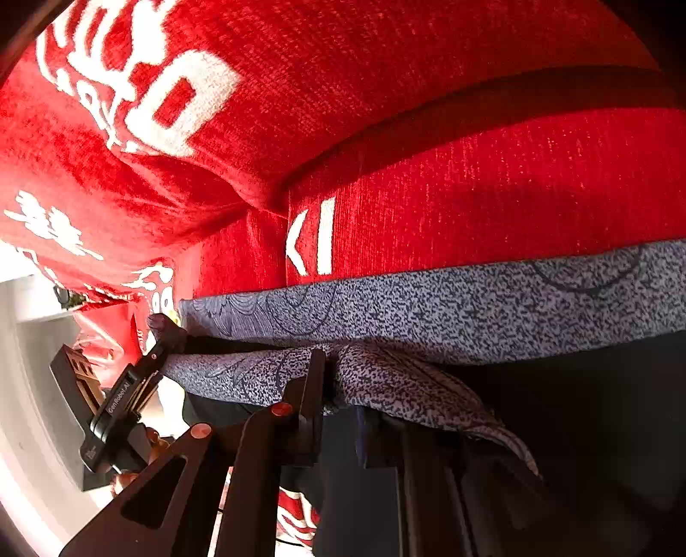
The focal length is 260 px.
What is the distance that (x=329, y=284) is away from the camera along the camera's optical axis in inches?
5.92

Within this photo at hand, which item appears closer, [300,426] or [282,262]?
[300,426]

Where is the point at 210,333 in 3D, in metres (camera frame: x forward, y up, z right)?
(0.257, -0.046, -0.135)

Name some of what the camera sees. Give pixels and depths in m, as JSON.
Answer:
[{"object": "waistband", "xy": [472, 309], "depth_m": 0.094}, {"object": "red cover", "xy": [472, 172], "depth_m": 0.096}]

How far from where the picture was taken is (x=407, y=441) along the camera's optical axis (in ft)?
0.216

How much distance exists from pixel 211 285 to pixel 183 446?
239 millimetres

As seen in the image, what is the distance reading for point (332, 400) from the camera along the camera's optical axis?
107mm

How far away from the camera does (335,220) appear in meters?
0.148

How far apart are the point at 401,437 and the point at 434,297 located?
0.058 meters

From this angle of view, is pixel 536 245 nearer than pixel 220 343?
Yes

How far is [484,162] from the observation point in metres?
0.091

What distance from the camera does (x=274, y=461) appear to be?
0.191 feet

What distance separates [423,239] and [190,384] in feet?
0.656

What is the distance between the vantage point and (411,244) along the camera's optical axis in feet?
0.394

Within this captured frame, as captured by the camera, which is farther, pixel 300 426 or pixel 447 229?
pixel 447 229

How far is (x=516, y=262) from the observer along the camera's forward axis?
80mm

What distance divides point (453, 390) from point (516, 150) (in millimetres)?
100

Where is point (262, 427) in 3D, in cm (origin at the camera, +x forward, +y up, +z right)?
(6.9, -4.1, -2.2)
